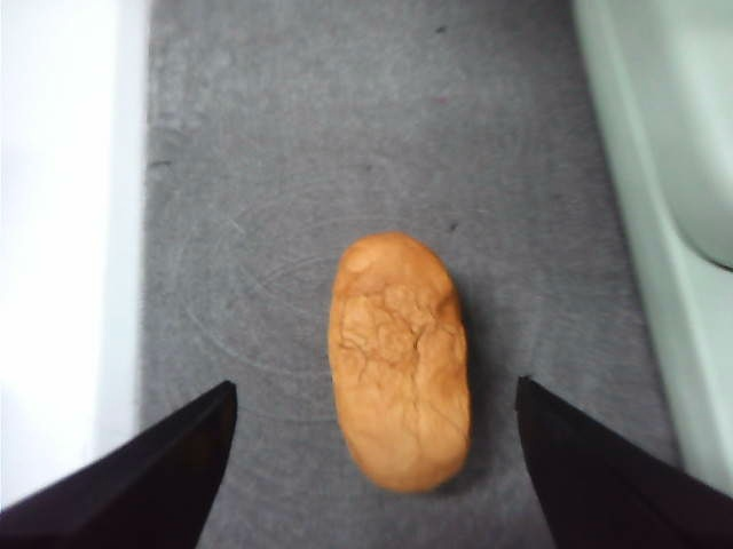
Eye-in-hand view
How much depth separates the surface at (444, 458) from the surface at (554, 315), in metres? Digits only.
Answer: 0.056
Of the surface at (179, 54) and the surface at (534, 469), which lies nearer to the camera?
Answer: surface at (534, 469)
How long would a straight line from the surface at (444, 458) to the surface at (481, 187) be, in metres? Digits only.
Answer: 0.130
